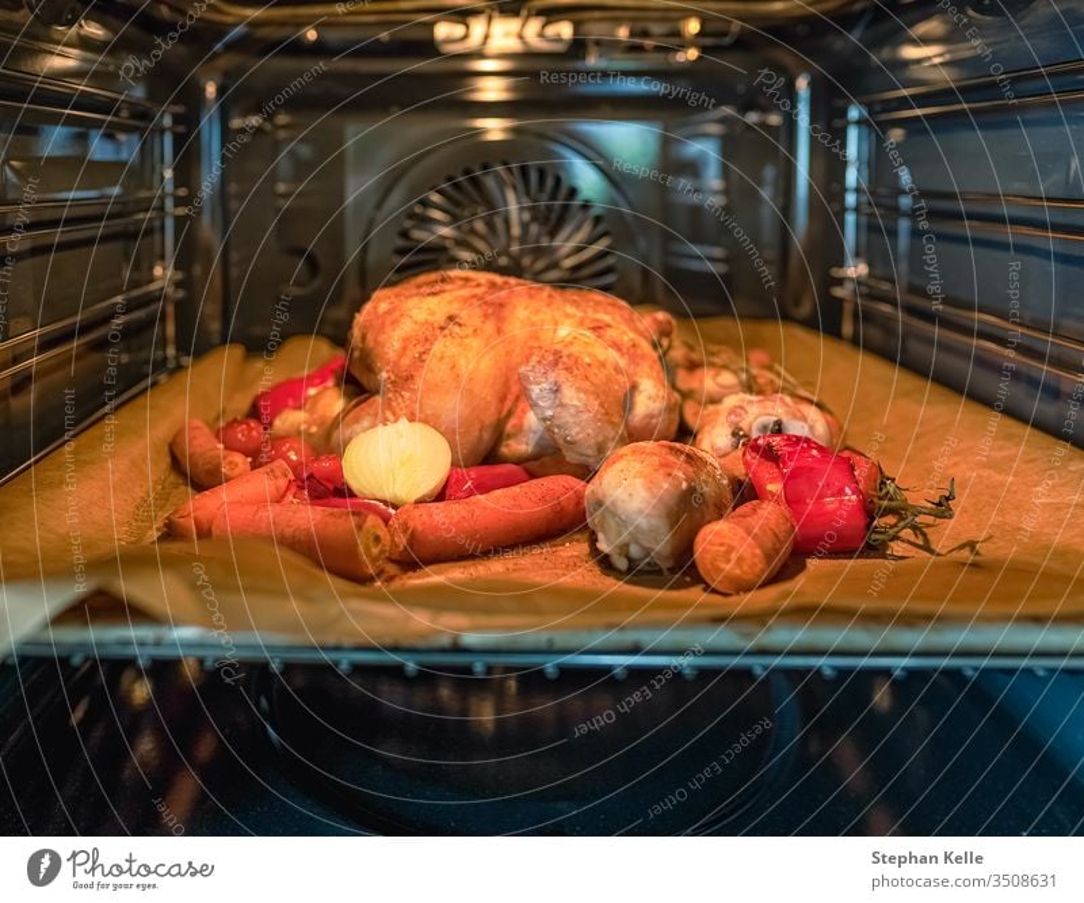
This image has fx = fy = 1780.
estimated width of the orange carrot at 487,521	0.028 meters
estimated width of the halved onion	0.058 meters
the orange carrot at 487,521 overall length	0.100 meters
camera depth of the halved onion	0.954 meters
